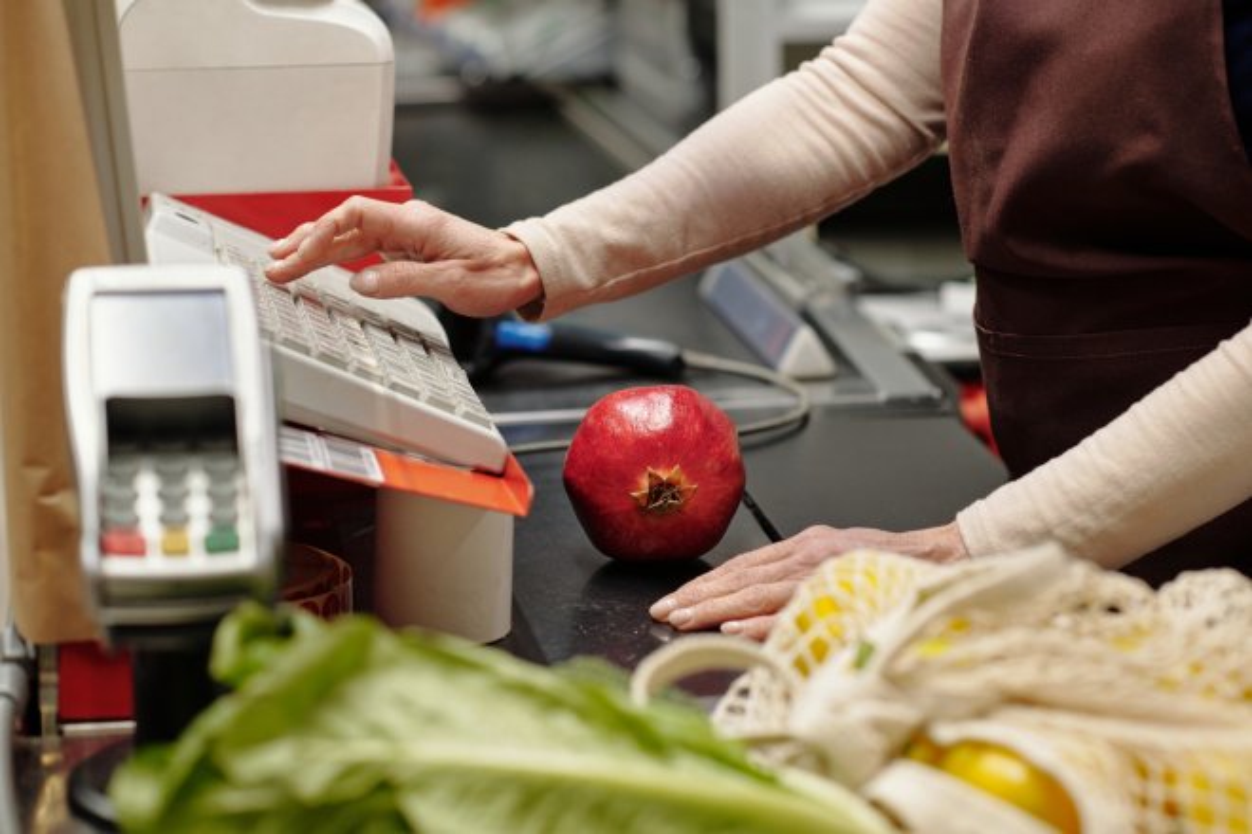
Question: dist the card payment terminal at column 171, row 444 to the register keyboard at column 346, row 347?
Answer: 0.9 ft

Question: Can you estimate how wide the pomegranate actually is?
Answer: 0.3 ft

Question: Measured side to side, is the card payment terminal larger than 0.7 ft? (Y/N)
Answer: N

Question: How far does the register keyboard lie from the point of view of this shot?
Answer: 5.0 ft

